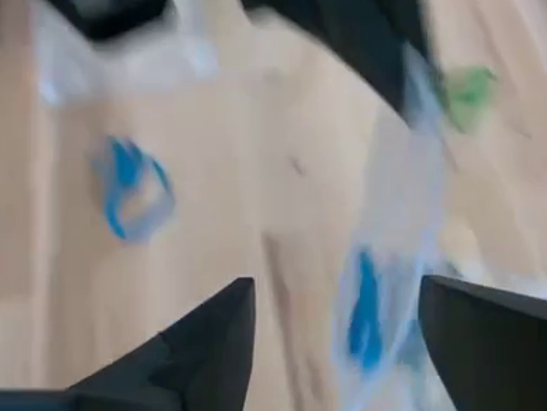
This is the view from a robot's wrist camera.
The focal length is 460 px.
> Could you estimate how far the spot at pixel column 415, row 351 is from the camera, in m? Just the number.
0.34
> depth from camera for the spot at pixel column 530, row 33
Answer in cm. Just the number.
46
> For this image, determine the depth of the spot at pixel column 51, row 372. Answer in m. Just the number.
0.33
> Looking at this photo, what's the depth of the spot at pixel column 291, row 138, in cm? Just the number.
41
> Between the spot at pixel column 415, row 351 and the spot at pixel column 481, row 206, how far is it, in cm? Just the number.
14
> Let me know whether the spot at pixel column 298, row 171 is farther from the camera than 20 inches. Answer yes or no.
no
